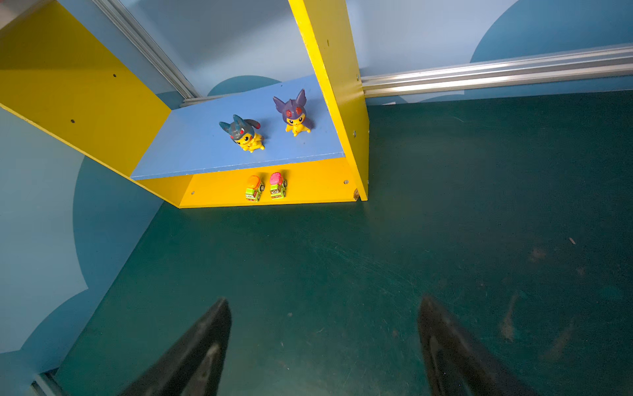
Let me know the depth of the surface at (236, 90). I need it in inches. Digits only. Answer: 26.2
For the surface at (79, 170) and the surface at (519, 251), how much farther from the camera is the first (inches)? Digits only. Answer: 7.2
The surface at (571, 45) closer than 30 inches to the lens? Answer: yes
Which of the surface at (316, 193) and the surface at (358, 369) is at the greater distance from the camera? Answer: surface at (316, 193)
